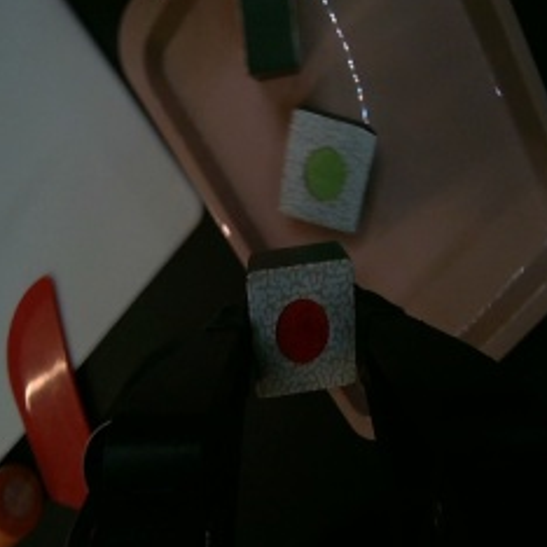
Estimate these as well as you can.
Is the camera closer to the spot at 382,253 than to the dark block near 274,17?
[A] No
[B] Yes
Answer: [A] No
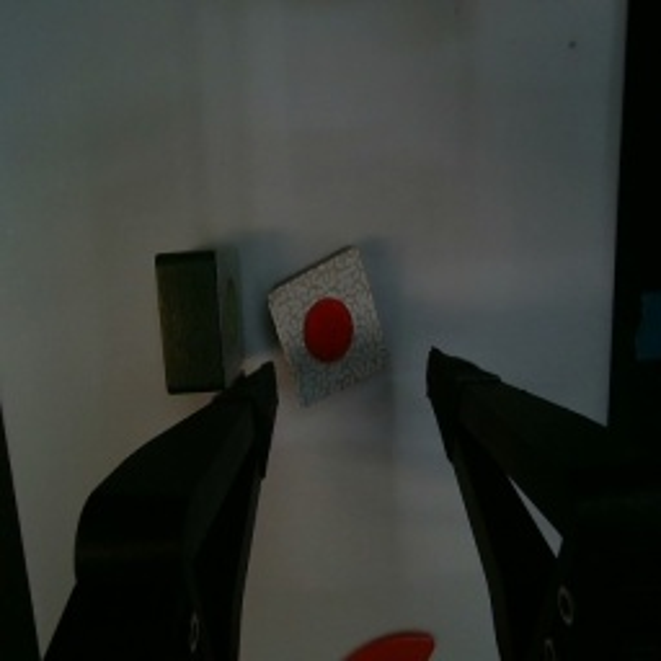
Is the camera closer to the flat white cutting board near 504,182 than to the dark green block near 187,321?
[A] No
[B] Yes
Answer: [A] No
